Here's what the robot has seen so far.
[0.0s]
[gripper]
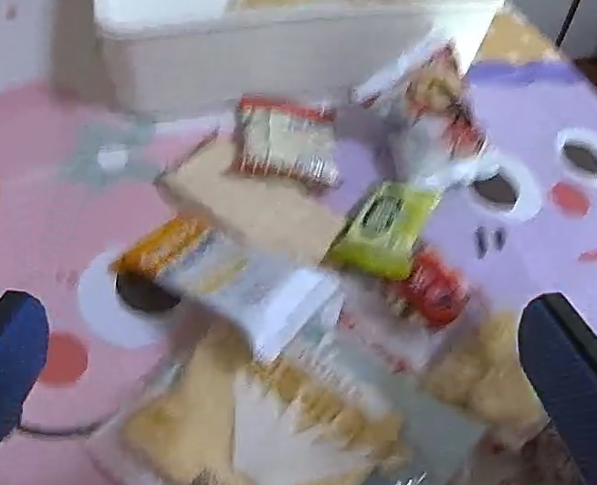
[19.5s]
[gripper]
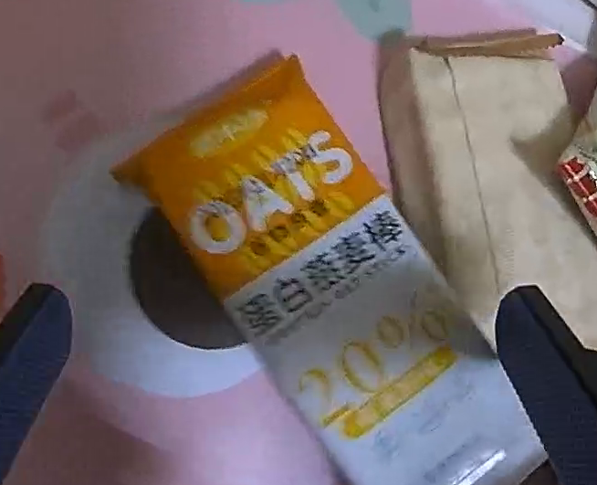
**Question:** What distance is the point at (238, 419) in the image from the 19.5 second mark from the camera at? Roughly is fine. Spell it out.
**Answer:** Fourteen centimetres.

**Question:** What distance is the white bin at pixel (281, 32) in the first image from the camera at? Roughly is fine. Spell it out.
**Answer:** Thirty-five centimetres.

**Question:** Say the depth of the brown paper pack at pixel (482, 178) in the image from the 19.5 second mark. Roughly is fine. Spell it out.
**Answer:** Fourteen centimetres.

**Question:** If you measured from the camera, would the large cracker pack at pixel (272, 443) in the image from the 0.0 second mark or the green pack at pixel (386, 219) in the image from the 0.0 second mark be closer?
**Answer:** The large cracker pack.

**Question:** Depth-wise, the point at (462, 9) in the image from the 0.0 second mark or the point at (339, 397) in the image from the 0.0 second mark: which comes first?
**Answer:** The point at (339, 397) in the image from the 0.0 second mark.

